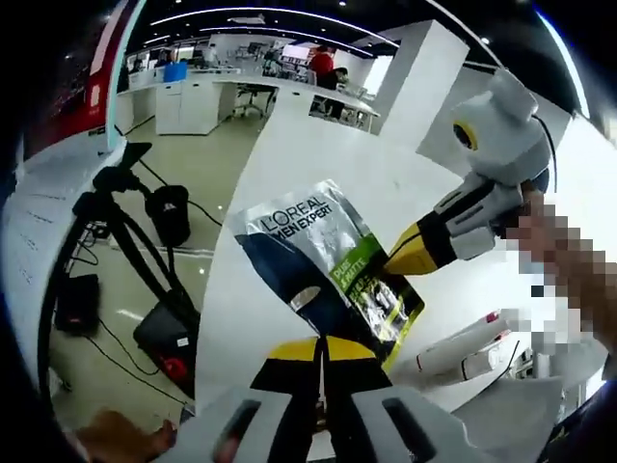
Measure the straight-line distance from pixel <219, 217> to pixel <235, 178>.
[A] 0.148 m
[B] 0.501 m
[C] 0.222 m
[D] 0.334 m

B

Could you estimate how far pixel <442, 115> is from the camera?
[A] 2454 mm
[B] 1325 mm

A

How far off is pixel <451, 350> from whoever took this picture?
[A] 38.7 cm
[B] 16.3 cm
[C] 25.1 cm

B

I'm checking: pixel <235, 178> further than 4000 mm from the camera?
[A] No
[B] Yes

A

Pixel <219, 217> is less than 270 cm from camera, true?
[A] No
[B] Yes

B

